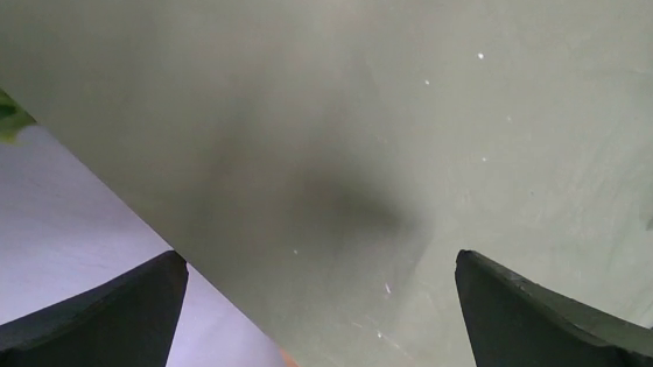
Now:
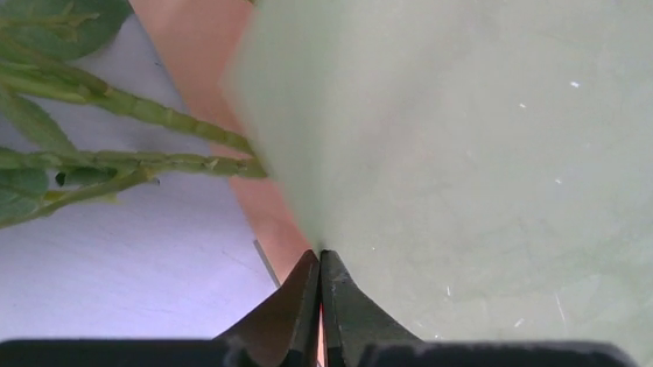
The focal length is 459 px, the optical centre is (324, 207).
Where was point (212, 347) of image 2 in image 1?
on the gripper
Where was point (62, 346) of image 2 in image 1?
on the gripper
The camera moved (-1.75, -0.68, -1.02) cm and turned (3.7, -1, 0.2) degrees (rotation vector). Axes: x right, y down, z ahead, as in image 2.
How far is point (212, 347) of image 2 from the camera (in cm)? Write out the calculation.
Match in image 1: it moves with the camera, so can't triangulate
Depth ≈ 3.3 cm
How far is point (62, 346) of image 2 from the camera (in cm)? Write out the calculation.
Match in image 1: it moves with the camera, so can't triangulate
Depth ≈ 3.3 cm
